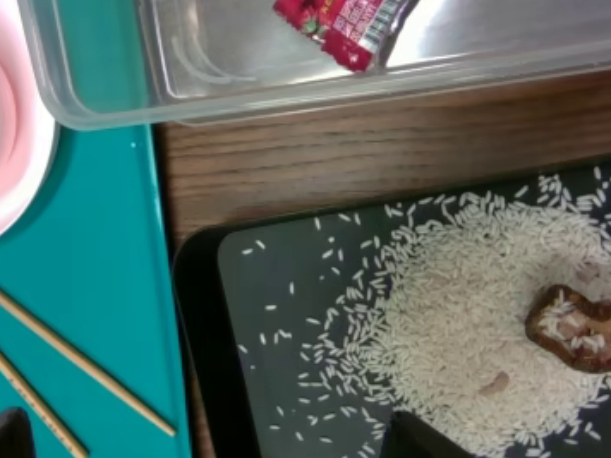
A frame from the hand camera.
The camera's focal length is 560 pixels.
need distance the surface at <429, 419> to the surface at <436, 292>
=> Roughly 7.1 cm.
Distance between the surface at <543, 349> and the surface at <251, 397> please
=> Roughly 15.2 cm.
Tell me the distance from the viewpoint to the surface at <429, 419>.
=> Roughly 30.7 cm.
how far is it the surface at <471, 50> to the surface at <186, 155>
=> Roughly 15.0 cm.
